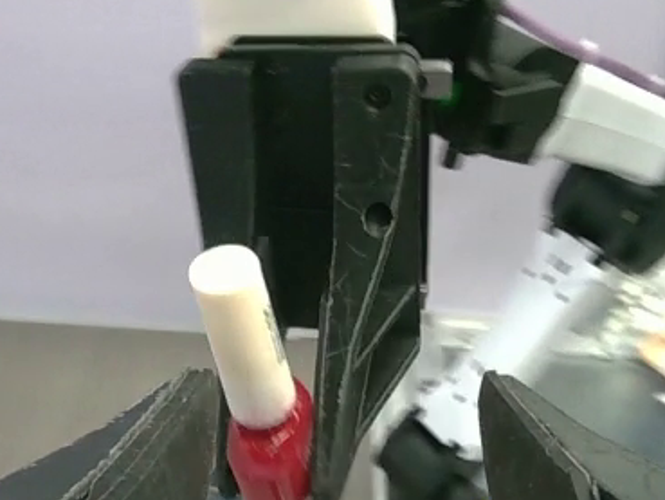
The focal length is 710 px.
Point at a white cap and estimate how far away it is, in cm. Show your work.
Location: (227, 284)
Edges: (211, 346), (277, 326)
Span in the image = √((277 - 211)² + (346 - 326)²) = 69 px
Physical span ≈ 1.5 cm
Depth = focal length · physical span / span in the image = 710 · 1.5 / 69 = 15.4 cm
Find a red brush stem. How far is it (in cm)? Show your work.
Location: (267, 457)
Edges: (227, 452), (308, 457)
Span in the image = √((308 - 227)² + (457 - 452)²) = 81 px
Physical span ≈ 2.1 cm
Depth = focal length · physical span / span in the image = 710 · 2.1 / 81 = 18.4 cm
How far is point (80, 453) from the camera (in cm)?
9.7
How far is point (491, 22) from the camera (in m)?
0.29
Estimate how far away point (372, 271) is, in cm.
19.7
